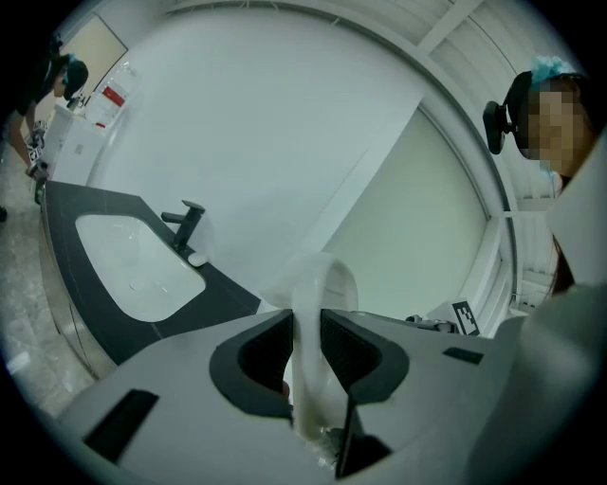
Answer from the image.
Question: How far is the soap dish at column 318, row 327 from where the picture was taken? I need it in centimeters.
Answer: Somewhere near 10.1 centimeters.

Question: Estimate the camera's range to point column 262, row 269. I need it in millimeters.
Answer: Maybe 542 millimeters.

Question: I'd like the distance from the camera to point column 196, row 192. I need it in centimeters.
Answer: 48.0 centimeters, roughly.

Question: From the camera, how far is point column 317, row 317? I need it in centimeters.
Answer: It's 10.1 centimeters away.

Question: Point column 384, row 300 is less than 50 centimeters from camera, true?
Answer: No

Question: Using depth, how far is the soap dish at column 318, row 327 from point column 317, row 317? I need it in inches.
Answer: roughly 0.3 inches

